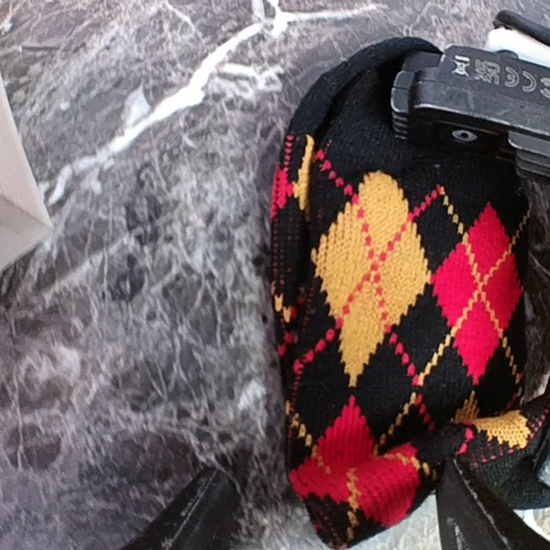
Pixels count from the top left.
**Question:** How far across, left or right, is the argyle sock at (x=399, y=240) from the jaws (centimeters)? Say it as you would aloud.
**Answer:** two centimetres to the right

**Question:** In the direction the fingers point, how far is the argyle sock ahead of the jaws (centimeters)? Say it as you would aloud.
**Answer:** four centimetres

